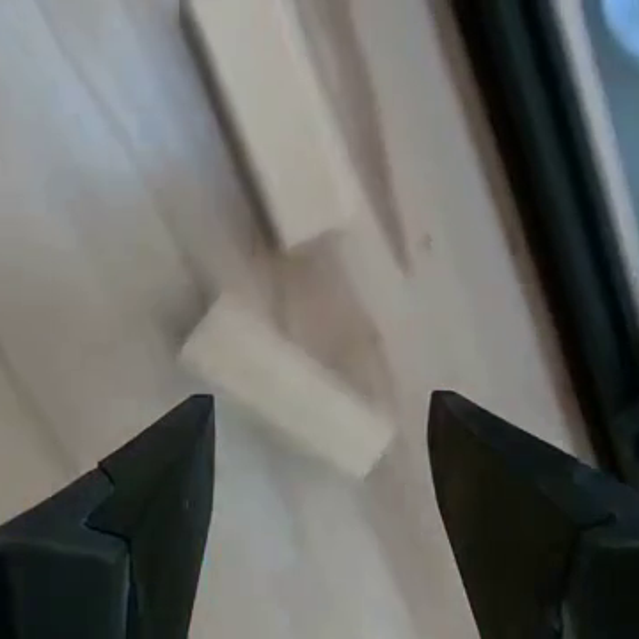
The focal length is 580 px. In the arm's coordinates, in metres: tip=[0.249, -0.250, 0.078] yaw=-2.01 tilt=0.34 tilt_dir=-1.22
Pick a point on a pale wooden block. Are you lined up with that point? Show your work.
Pale wooden block: at (240, 355)
Spot straight below the gripper: (241, 359)
Error right in the picture ≈ 0.000 m
Error up in the picture ≈ 0.001 m
Picture right, in the arm's axes = (cos(yaw), sin(yaw)) = (cos(-2.01), sin(-2.01)) = (-0.425, -0.905)
Picture up, in the arm's axes = (-sin(yaw), cos(yaw)) = (0.905, -0.425)
Move = error right × picture right + error up × picture up = 0.000 × (-0.425, -0.905) + 0.001 × (0.905, -0.425) = (0.001, 0.000) m
Goal = tip + move = (0.249, -0.250) + (0.001, 0.000) = (0.250, -0.250) m
Length of the move = √(0.001² + 0.000²) = 0.001 m
Lined up (within 0.02 m)? 0.001 < 0.02, so yes
